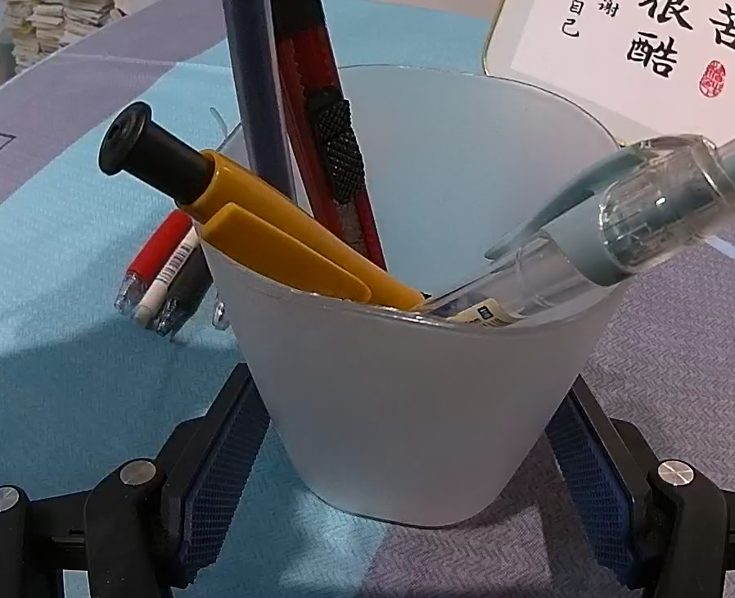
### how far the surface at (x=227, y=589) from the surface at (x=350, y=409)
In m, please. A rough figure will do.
0.08

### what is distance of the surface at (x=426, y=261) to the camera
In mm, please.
130

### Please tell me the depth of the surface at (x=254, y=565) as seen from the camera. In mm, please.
121

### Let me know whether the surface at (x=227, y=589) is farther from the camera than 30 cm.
no

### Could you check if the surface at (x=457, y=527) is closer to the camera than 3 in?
no

